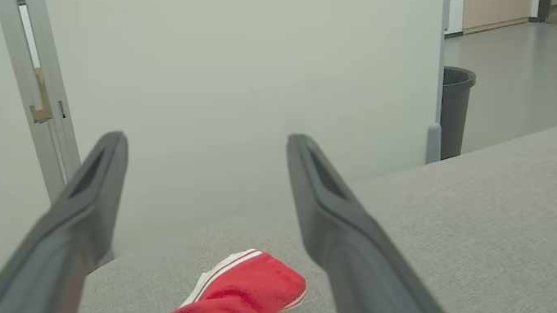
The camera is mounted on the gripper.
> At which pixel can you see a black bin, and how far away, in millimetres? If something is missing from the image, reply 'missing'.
[456, 104], 1325 millimetres
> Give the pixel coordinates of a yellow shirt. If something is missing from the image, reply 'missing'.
missing
